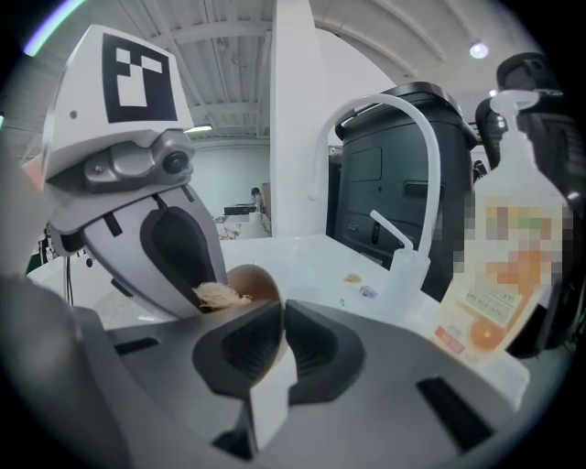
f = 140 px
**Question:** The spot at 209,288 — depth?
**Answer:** Around 8.3 cm

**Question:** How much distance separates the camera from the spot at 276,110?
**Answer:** Around 46.2 cm

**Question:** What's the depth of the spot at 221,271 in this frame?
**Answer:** Around 11.1 cm

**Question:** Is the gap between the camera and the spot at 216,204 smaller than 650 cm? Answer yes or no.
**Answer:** Yes

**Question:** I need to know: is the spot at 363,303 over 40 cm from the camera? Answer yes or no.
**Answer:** No

